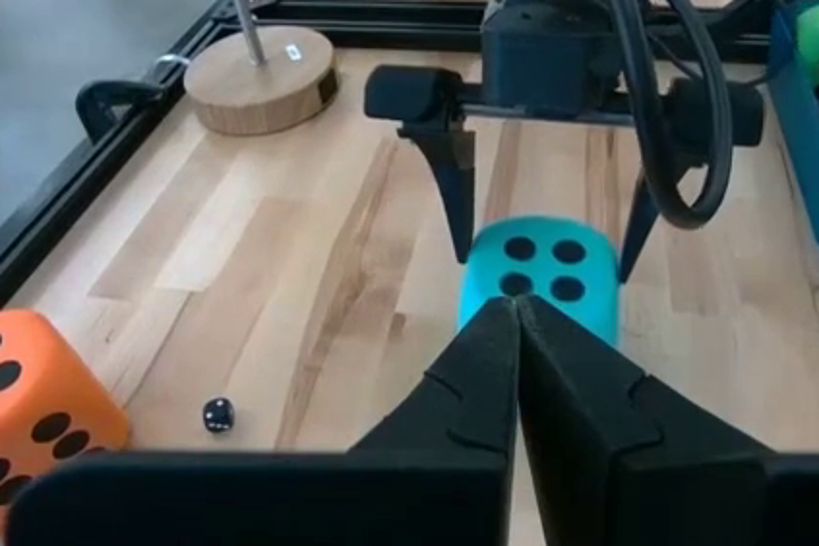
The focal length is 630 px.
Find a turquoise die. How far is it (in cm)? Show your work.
Location: (545, 258)
Edge pixels: (466, 268), (618, 285)
Apparent size = √((618 − 466)² + (285 − 268)²) = 153 px
Physical size ≈ 7.8 cm
Distance = focal length × physical size / apparent size = 630 × 7.8 / 153 = 32.1 cm
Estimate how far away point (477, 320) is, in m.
0.094
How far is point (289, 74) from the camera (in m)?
0.566
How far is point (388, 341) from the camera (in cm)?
39.3
